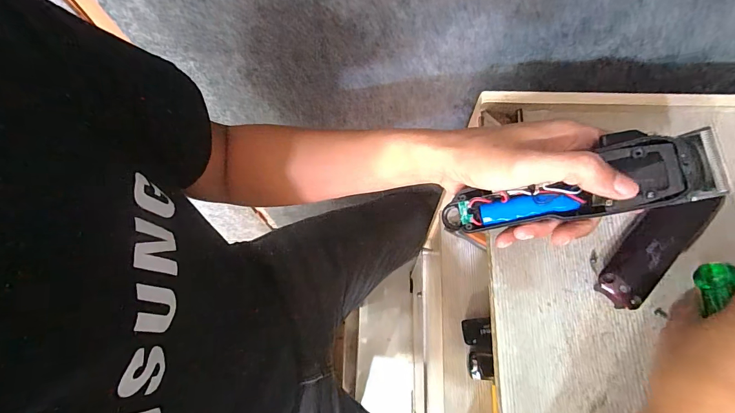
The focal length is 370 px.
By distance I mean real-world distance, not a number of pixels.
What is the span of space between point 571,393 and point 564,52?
36.6cm

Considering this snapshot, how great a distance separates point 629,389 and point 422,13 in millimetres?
381

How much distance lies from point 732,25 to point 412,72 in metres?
0.339

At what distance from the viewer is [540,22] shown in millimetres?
393

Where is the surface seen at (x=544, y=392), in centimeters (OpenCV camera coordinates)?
(12.8, 13.5, 26.7)

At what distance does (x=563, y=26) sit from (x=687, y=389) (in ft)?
1.179

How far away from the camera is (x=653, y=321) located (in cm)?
27.9

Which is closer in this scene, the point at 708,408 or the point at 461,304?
the point at 708,408

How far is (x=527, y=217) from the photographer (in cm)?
27.4

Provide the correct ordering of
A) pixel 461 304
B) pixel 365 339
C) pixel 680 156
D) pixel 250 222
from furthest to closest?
pixel 365 339 → pixel 250 222 → pixel 461 304 → pixel 680 156

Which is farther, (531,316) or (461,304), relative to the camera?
(461,304)

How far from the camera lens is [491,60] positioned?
0.439 meters

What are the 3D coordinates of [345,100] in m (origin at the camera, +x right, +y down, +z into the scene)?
(-0.031, -0.150, 0.527)

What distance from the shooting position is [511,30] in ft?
1.320

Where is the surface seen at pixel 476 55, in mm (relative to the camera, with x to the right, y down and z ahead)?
(128, -177, 435)

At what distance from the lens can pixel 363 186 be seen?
0.351m

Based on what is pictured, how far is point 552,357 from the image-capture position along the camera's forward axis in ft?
0.901

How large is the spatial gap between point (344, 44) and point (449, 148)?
224mm

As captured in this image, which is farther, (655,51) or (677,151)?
(655,51)

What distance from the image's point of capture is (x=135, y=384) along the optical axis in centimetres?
21.5

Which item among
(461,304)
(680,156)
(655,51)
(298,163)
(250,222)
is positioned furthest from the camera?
(250,222)

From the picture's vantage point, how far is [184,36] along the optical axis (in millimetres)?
431

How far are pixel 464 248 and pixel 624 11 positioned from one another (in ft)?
1.155
